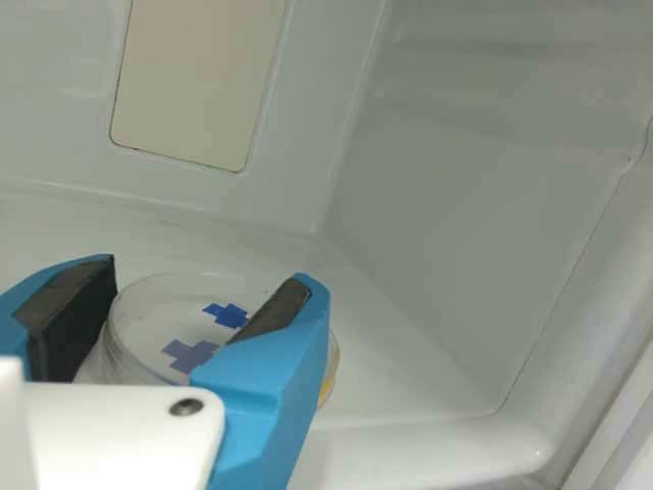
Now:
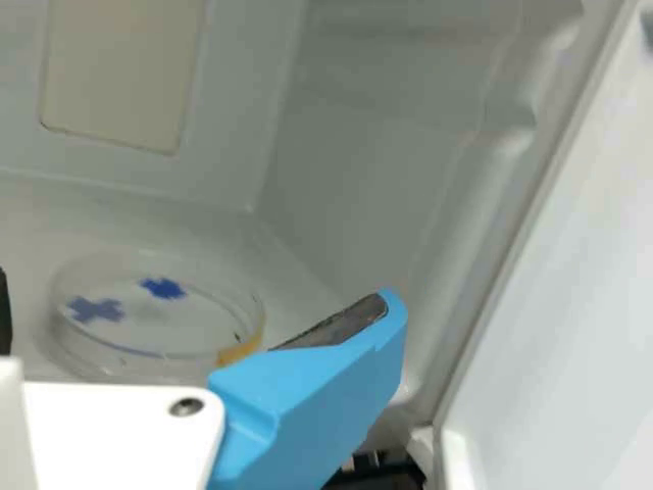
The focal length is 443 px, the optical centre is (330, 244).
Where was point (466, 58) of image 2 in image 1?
[628, 23]
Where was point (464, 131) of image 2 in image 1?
[626, 115]
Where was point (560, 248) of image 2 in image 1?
out of view
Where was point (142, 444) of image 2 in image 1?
on the gripper
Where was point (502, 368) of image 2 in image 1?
out of view
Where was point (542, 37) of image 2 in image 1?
out of view
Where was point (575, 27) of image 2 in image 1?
out of view
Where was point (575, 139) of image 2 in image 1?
out of view
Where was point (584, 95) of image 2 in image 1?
out of view
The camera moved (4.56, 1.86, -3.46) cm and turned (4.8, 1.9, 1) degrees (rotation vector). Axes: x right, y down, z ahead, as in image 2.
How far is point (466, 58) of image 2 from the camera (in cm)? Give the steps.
In image 1: (628, 23)
Lens distortion: small
With the camera's turn undone = (628, 23) rotated by (-4.8, -1.9, -1) degrees = (593, 67)
Disparity in x = 593 - 466 = 127 px
Pixels from centre = 593 - 330 = 263 px
Depth = (focal length * move right - pixels from centre * move ahead) / disparity = (443 * 4.56 - 263 * (-3.46)) / 127 = (2020.08 - (-909.98)) / 127 = 2930.06 / 127 = 23.1 cm
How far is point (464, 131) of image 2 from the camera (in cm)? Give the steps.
In image 1: (626, 115)
Lens distortion: small
With the camera's turn undone = (626, 115) rotated by (-4.8, -1.9, -1) degrees = (598, 152)
Disparity in x = 598 - 464 = 134 px
Pixels from centre = 598 - 330 = 268 px
Depth = (focal length * move right - pixels from centre * move ahead) / disparity = (443 * 4.56 - 268 * (-3.46)) / 134 = (2020.08 - (-927.28)) / 134 = 2947.36 / 134 = 22.0 cm
